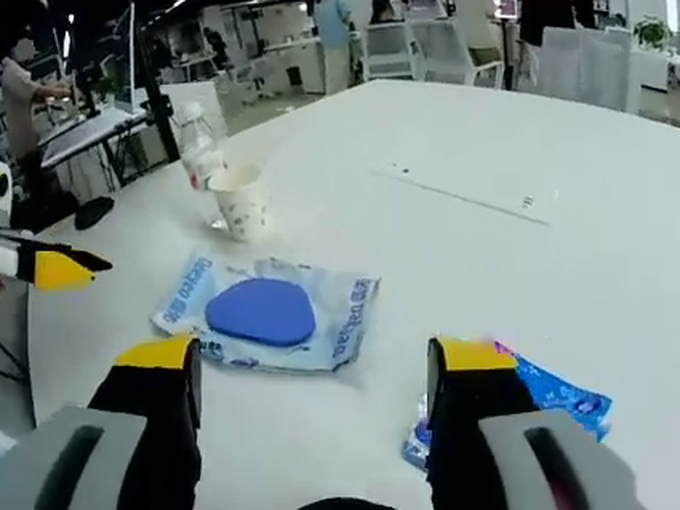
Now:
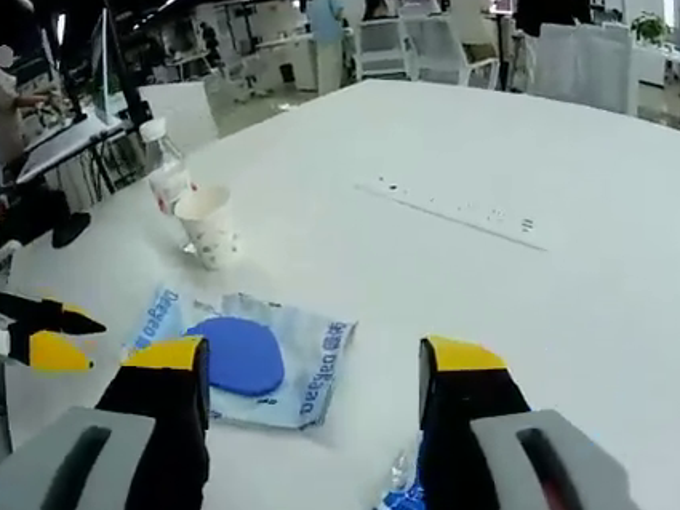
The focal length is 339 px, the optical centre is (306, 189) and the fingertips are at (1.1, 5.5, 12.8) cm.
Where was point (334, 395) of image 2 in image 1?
[363, 339]
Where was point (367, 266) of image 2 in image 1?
[385, 235]
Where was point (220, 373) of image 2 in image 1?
[251, 328]
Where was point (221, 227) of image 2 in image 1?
[252, 200]
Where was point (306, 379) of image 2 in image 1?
[336, 328]
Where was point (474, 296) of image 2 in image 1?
[483, 260]
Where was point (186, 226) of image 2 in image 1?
[219, 198]
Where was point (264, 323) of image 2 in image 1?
[296, 282]
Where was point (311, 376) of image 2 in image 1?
[341, 324]
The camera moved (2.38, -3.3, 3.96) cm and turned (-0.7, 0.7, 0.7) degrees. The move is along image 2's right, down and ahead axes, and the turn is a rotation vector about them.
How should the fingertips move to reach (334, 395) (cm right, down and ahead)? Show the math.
In image 1: (363, 339)
Lens distortion: too large to triangulate
Estimated depth ≈ 22.6 cm
Right of the camera ≈ 2.1 cm
Down from the camera ≈ 16.0 cm
From the fingertips = (right, down, depth) - fingertips = (2.1, 16.0, 22.6) - (1.1, 5.5, 12.8) = (1.0, 10.5, 9.8) cm
Is that point where the fingertips would close? no
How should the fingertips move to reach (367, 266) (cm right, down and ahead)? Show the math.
In image 1: (385, 235)
Lens distortion: small
Without the rotation = (385, 235) rotated by (0.7, -0.7, -0.7) degrees = (381, 230)
Disparity in y = 230 - 266 = -36 px
Pixels from centre = 230 - 189 = 41 px
Depth = (focal length · move down - pixels from centre · move ahead) / disparity = (339 · (-3.3) - 41 · 3.96) / (-36) = (-1118.7 - 162.36) / (-36) = -1281.06 / (-36) = 35.6 cm
Right of the camera ≈ 6.6 cm
Down from the camera ≈ 8.3 cm
From the fingertips = (right, down, depth) - fingertips = (6.6, 8.3, 35.6) - (1.1, 5.5, 12.8) = (5.5, 2.8, 22.8) cm
Is that point where the fingertips would close? no
